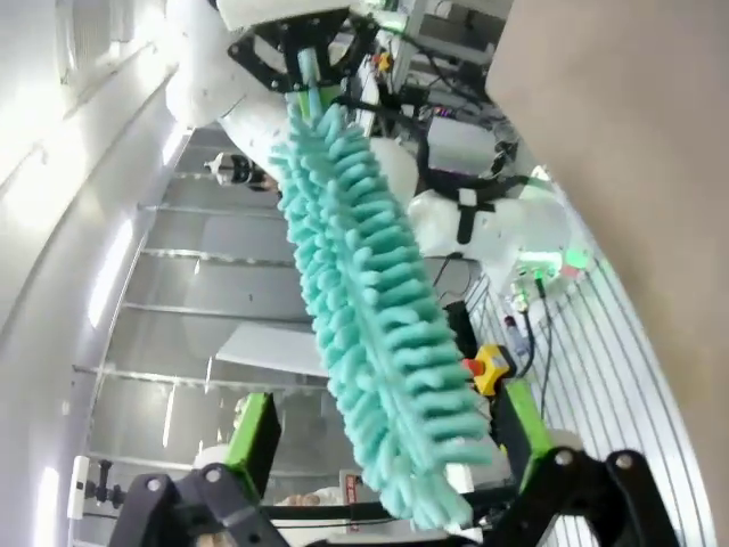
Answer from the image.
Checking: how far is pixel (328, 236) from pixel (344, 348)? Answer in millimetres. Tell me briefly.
Measured in 3D, the distance from pixel (328, 236) to pixel (344, 348) is 68 mm.
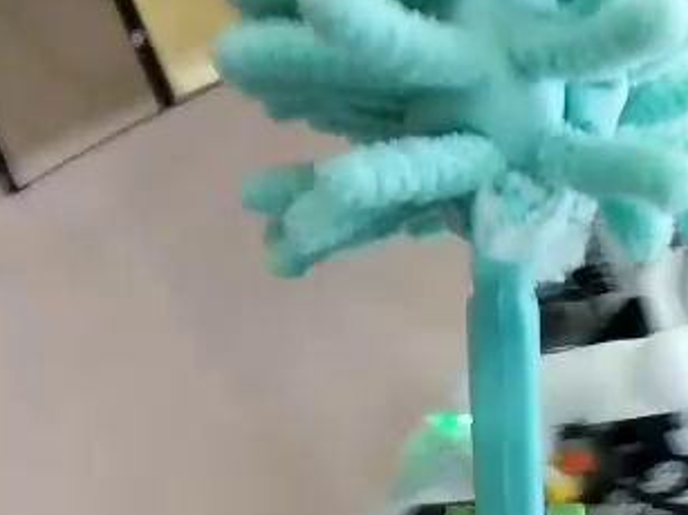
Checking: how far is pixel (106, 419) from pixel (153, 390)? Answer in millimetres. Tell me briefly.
Measured in 3D, the distance from pixel (106, 419) to pixel (153, 390) is 48 mm.
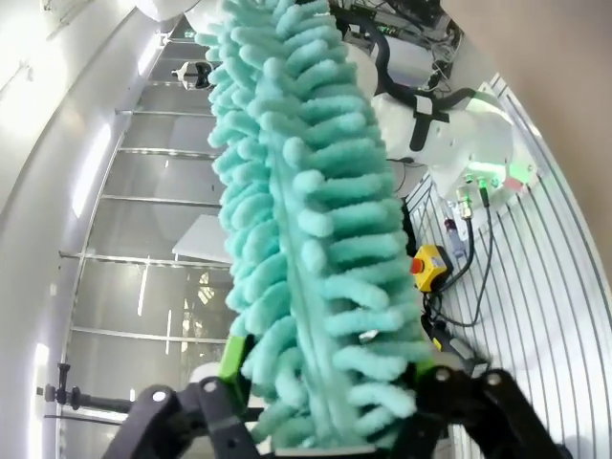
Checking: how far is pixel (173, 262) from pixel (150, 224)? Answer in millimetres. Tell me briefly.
Measured in 3D, the distance from pixel (173, 262) to pixel (150, 224) is 413 mm.
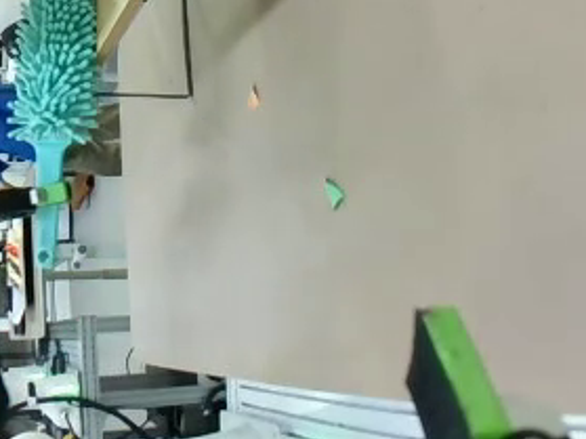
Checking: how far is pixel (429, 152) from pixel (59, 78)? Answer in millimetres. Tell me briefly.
Measured in 3D, the distance from pixel (429, 152) to pixel (59, 78) is 452 mm.
